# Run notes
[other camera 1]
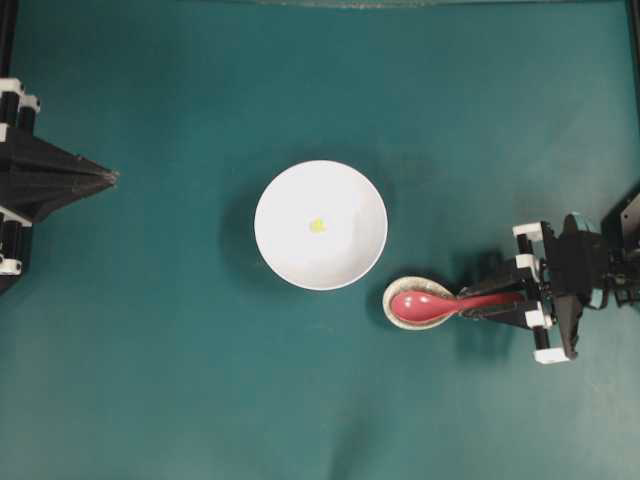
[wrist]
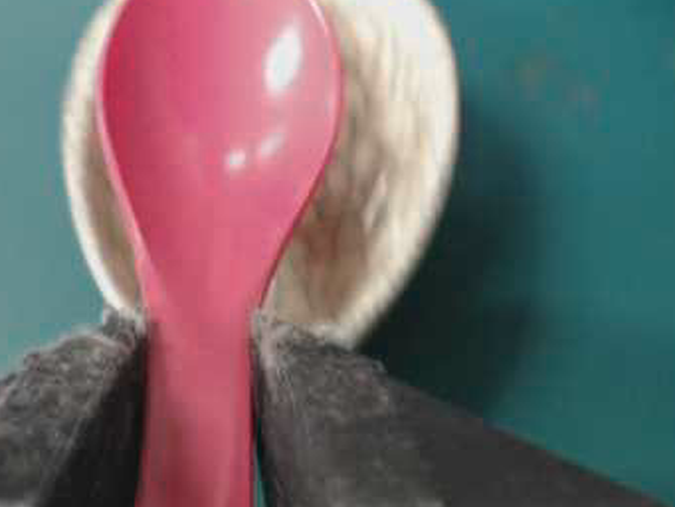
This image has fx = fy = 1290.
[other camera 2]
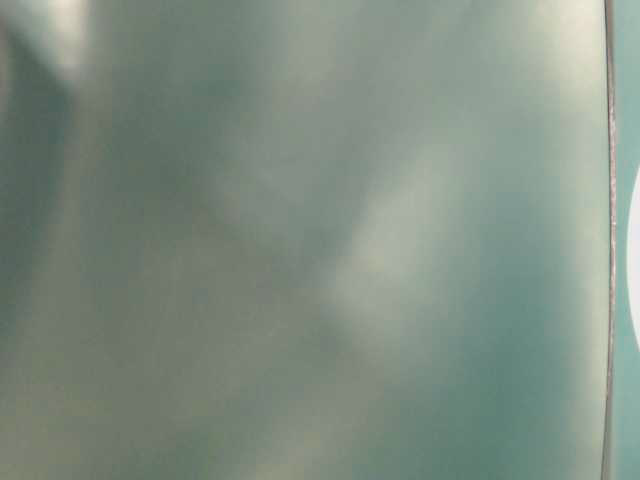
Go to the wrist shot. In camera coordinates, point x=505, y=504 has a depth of 0.092 m.
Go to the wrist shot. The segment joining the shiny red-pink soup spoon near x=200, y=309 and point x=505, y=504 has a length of 0.071 m.
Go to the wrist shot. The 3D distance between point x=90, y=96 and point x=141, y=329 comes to 0.070 m.
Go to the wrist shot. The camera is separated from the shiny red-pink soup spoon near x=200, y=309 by 0.156 m.
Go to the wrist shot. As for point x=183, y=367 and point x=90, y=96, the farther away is point x=90, y=96.
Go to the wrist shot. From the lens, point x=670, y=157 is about 0.237 m away.
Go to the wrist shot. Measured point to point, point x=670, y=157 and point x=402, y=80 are 0.054 m apart.
